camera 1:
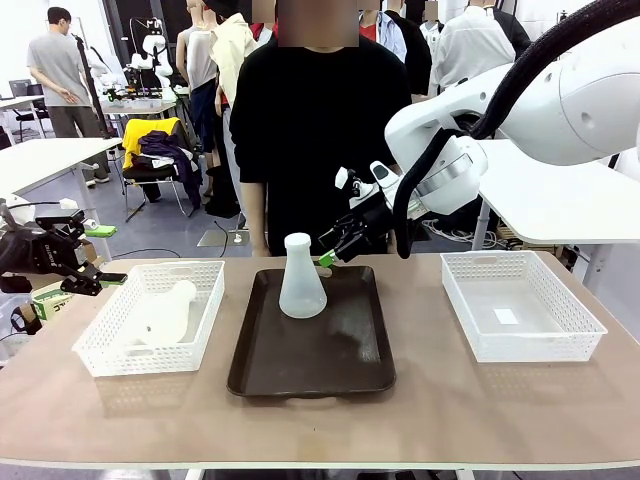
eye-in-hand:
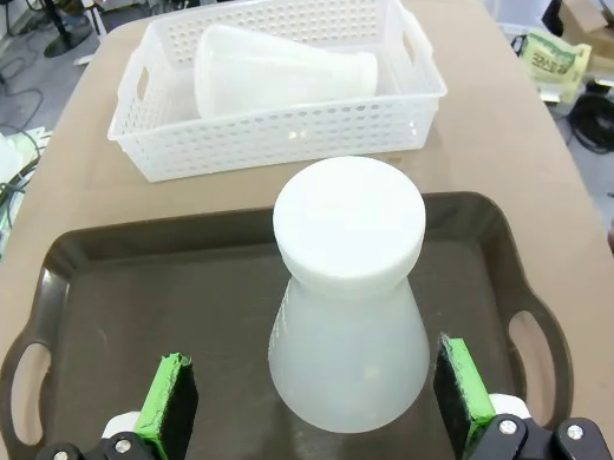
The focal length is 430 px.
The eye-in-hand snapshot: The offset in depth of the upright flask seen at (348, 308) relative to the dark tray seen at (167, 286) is -17.9 centimetres.
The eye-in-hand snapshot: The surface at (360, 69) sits 38.3 centimetres from the camera.
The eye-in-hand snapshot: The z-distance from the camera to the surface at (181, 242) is 33.9 centimetres.
